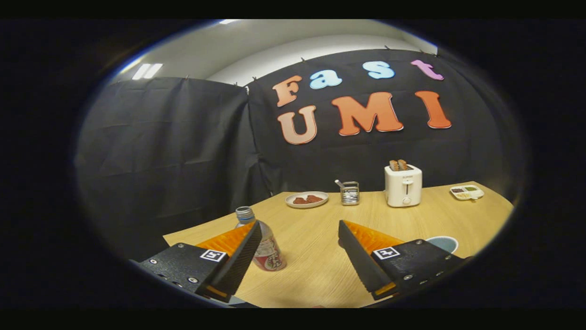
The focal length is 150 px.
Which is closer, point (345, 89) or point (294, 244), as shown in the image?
point (294, 244)

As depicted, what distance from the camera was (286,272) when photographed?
0.755ft

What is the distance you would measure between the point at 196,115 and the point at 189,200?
0.799m

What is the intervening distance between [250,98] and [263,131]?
1.525 feet

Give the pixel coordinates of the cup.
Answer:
(443,242)

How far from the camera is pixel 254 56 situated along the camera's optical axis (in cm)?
146.0

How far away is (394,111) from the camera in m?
0.697

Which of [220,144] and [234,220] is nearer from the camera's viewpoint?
[234,220]

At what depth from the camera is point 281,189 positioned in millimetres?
1369

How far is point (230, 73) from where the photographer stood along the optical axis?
169.7cm

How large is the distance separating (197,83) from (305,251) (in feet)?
5.373

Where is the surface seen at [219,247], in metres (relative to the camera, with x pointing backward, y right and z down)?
(-0.083, -0.051, 0.065)

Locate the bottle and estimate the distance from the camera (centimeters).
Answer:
(266, 249), 22.7 centimeters

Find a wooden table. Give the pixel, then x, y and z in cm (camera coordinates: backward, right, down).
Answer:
[318, 277], at (-20.6, 4.7, 23.4)

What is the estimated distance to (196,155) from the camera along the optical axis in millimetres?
1059

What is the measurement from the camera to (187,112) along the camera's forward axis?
0.999 metres

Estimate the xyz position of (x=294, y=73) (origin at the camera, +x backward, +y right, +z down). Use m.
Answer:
(-1.108, 0.013, -0.904)

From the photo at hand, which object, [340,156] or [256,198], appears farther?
[256,198]

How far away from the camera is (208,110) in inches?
45.74

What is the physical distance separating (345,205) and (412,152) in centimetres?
52.7
